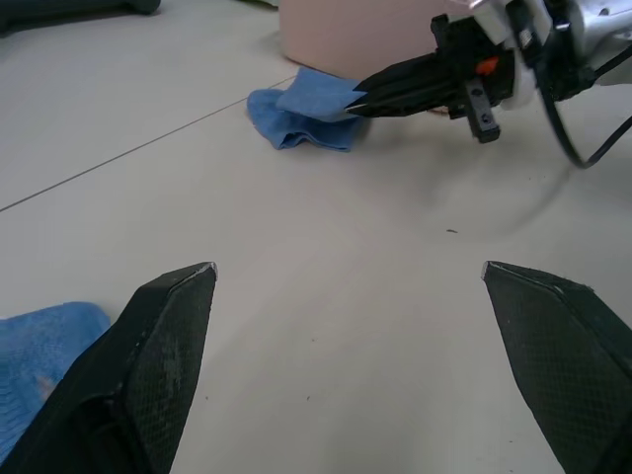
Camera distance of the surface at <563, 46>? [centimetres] Looking through the camera, the surface at <563, 46> is about 24.1 cm away.
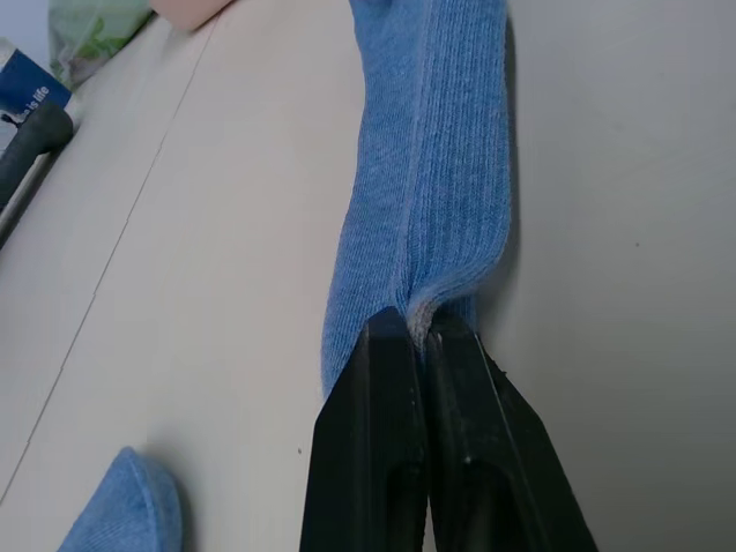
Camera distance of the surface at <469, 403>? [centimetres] Looking through the camera, the surface at <469, 403> is about 6.4 cm away.
